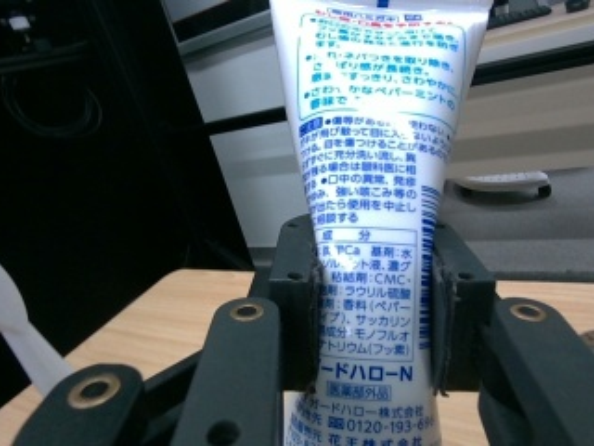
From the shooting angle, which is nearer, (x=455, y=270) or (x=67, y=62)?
(x=455, y=270)

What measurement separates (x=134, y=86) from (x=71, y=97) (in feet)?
0.606

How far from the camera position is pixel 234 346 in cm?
6.3

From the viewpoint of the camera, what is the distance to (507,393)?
2.50 inches

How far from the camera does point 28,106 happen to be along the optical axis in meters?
1.191

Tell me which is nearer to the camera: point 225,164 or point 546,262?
point 546,262

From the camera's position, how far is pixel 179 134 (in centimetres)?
138.5

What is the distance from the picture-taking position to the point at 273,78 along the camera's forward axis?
1.407 metres

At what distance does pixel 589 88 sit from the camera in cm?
99.3

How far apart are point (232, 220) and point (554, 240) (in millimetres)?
1123

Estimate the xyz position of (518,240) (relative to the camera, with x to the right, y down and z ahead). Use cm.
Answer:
(78.6, 6.2, 136.8)

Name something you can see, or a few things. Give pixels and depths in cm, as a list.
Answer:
- toothpaste tube (372,140): 8.3 cm

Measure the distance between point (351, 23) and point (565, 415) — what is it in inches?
3.29

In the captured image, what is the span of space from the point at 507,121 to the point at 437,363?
1246 mm

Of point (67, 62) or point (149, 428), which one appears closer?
point (149, 428)

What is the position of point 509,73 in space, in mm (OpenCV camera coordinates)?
(449, -316, 815)

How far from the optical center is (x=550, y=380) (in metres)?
0.052

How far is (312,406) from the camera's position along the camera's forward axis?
8.2 centimetres
